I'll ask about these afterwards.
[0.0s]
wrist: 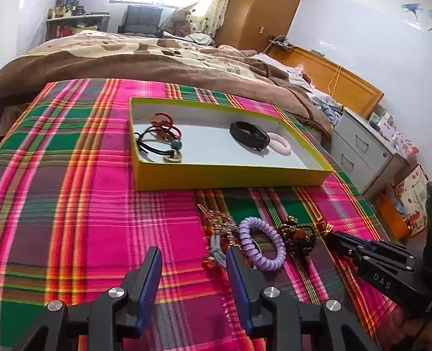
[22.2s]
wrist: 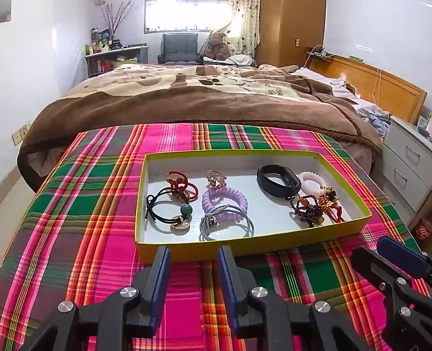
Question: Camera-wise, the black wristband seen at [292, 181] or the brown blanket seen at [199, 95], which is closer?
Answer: black wristband

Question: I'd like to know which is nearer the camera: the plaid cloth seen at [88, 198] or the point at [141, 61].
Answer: plaid cloth seen at [88, 198]

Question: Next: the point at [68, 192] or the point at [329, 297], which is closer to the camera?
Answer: point at [329, 297]

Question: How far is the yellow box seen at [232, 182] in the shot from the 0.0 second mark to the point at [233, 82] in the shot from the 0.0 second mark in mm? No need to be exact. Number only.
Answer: 771

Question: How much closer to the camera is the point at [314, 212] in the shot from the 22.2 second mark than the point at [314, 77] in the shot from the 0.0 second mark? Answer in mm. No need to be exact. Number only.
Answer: 1405

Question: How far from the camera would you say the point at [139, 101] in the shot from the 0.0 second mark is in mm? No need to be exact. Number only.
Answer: 268

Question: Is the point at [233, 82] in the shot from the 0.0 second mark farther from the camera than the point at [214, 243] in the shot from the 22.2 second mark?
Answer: yes

